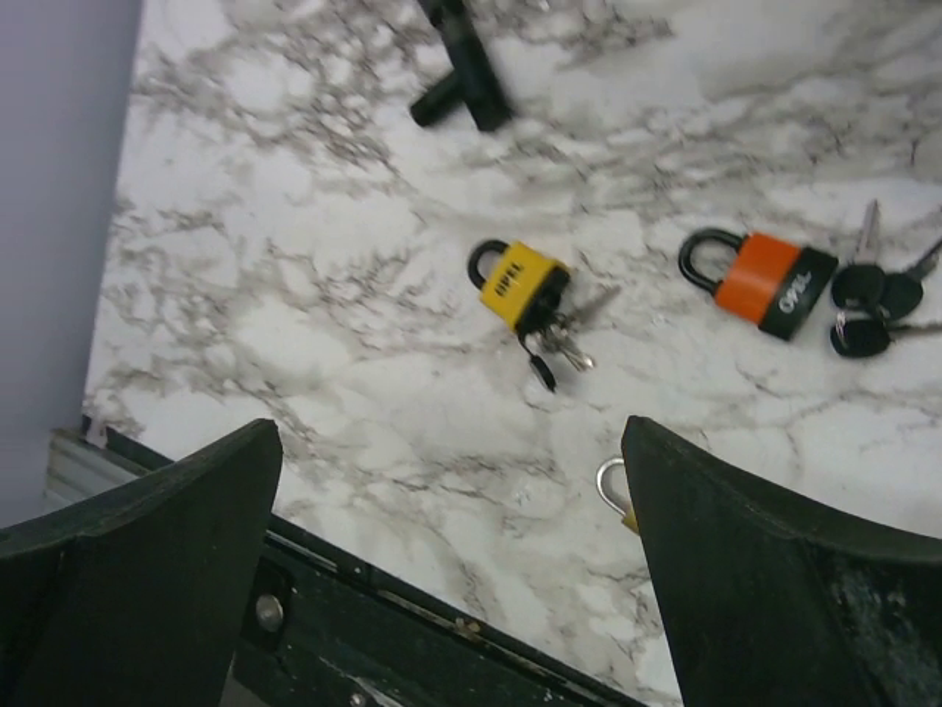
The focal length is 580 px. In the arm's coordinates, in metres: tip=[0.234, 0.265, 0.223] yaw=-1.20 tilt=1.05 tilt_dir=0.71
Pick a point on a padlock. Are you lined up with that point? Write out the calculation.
Padlock: at (773, 283)
Going straight down, the gripper lands at: (648, 415)
Gap right in the picture ≈ 0.069 m
Gap up in the picture ≈ 0.063 m
Picture right, in the arm's axes = (cos(yaw), sin(yaw)) = (cos(-1.20), sin(-1.20)) = (0.362, -0.932)
Picture up, in the arm's axes = (-sin(yaw), cos(yaw)) = (0.932, 0.362)
Move = gap right × picture right + gap up × picture up = 0.069 × (0.362, -0.932) + 0.063 × (0.932, 0.362) = (0.084, -0.042) m
Target = tip + move = (0.234, 0.265) + (0.084, -0.042) = (0.318, 0.223) m
Length of the move = √(0.084² + (-0.042)²) = 0.094 m
Lined up (within 0.02 m)? 0.094 ≥ 0.02, so no
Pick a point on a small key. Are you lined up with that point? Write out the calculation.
Small key: at (858, 338)
Going straight down, the gripper lands at: (648, 415)
Gap right in the picture ≈ 0.103 m
Gap up in the picture ≈ 0.036 m
Picture right, in the arm's axes = (cos(yaw), sin(yaw)) = (cos(-1.20), sin(-1.20)) = (0.362, -0.932)
Picture up, in the arm's axes = (-sin(yaw), cos(yaw)) = (0.932, 0.362)
Move = gap right × picture right + gap up × picture up = 0.103 × (0.362, -0.932) + 0.036 × (0.932, 0.362) = (0.071, -0.083) m
Target = tip + move = (0.234, 0.265) + (0.071, -0.083) = (0.305, 0.182) m
Length of the move = √(0.071² + (-0.083)²) = 0.109 m
Lined up (within 0.02 m)? 0.109 ≥ 0.02, so no
